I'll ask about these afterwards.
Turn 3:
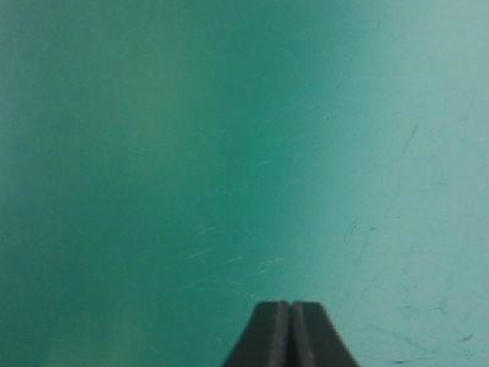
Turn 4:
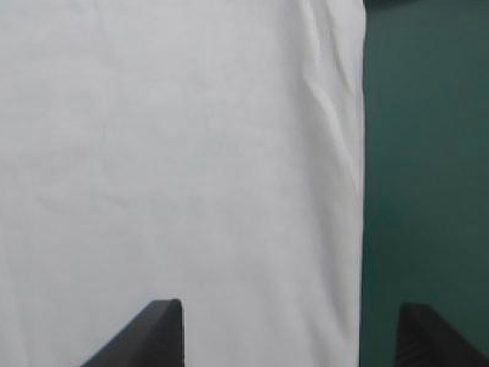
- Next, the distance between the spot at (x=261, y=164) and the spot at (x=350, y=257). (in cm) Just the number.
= 5.3
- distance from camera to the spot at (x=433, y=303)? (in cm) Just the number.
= 24.1
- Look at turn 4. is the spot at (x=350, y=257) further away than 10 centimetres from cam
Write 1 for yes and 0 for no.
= 1
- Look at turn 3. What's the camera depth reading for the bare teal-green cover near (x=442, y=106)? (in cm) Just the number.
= 43.2
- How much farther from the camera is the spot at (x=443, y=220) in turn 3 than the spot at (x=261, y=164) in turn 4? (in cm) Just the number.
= 14.8
